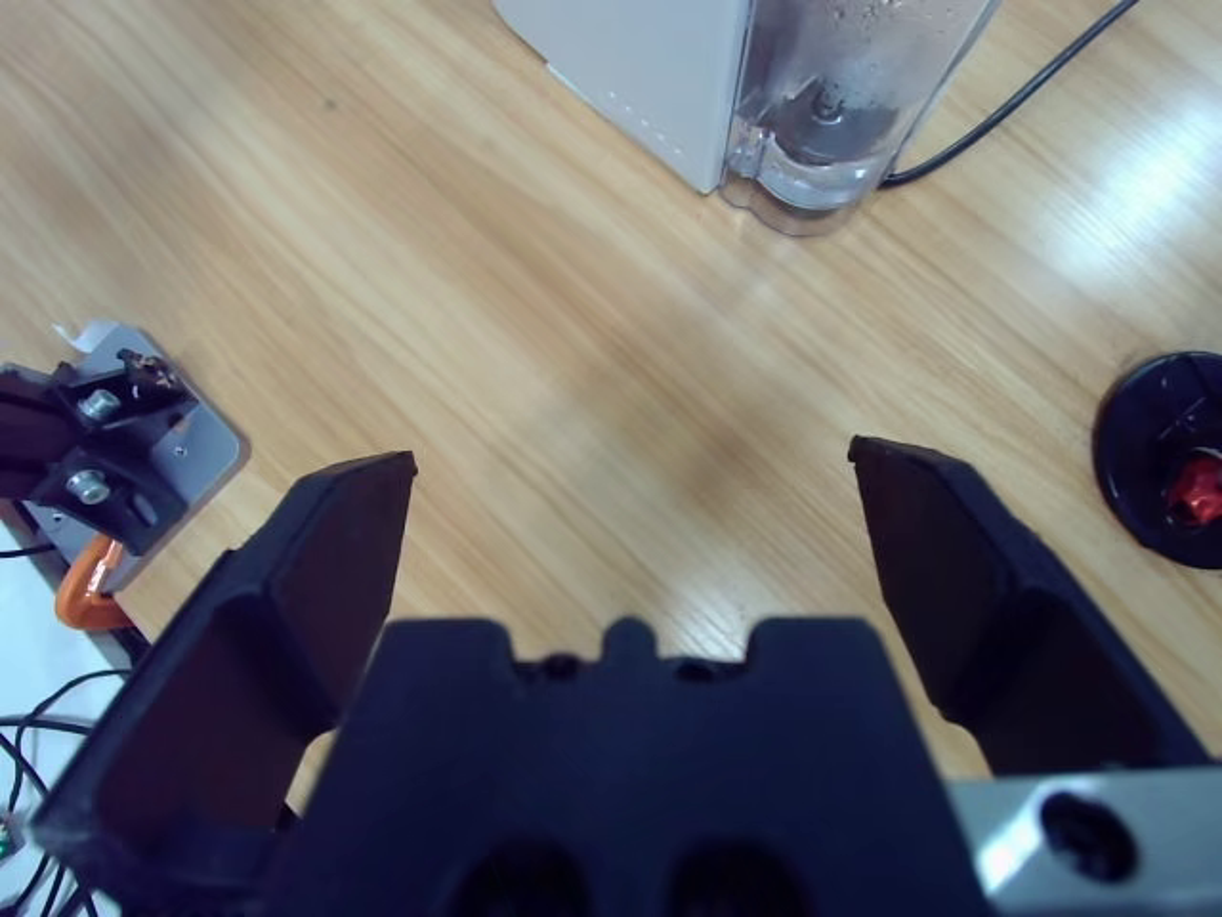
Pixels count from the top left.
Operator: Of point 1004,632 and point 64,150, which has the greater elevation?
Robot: Point 1004,632.
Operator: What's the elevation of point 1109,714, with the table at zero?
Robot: 22.7 cm.
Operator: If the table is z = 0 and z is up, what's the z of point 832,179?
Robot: 4.3 cm.
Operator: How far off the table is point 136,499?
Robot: 1.5 cm.
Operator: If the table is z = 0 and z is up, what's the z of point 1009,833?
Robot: 24.6 cm.
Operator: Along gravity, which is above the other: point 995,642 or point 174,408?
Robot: Point 995,642.
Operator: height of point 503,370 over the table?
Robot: 0.0 cm.
